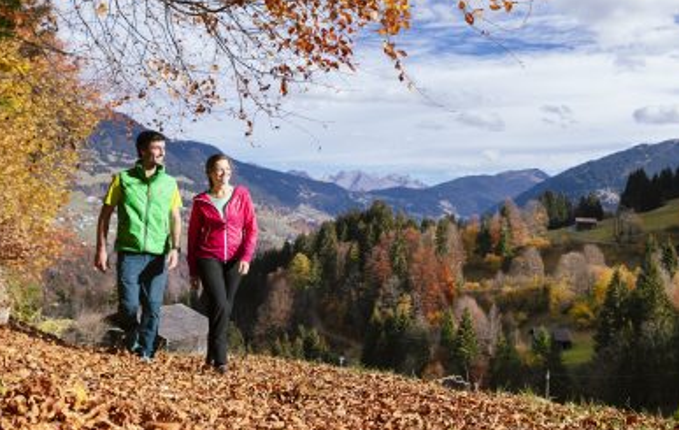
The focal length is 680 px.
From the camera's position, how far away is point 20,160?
19883 mm

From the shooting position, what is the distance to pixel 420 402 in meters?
8.28

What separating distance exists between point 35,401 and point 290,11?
465cm

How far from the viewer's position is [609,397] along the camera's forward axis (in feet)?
240

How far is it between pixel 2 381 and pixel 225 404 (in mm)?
1944

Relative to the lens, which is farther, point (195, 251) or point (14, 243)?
point (14, 243)

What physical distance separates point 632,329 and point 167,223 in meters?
77.5

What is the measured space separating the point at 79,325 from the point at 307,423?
12.8m

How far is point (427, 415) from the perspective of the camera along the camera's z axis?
7536 millimetres

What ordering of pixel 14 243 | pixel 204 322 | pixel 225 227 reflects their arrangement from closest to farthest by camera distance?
pixel 225 227 < pixel 14 243 < pixel 204 322

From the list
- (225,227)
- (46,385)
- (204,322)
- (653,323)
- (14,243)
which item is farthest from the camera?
(653,323)

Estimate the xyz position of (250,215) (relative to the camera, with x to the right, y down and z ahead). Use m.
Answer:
(-1.15, -0.01, 9.02)

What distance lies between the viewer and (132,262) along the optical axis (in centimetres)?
886

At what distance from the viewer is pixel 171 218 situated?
29.9 ft

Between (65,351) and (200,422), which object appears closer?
(200,422)

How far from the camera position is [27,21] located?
10.2m

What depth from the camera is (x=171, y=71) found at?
27.6 feet

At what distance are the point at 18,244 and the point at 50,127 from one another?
4306 millimetres

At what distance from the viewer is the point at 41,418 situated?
4.48 meters

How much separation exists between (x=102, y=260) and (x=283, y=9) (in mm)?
3947

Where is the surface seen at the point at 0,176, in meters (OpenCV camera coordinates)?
(-8.53, -1.02, 18.00)

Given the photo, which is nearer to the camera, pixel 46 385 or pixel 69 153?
pixel 46 385

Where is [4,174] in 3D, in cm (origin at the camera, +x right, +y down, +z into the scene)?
(-859, -108, 1830)
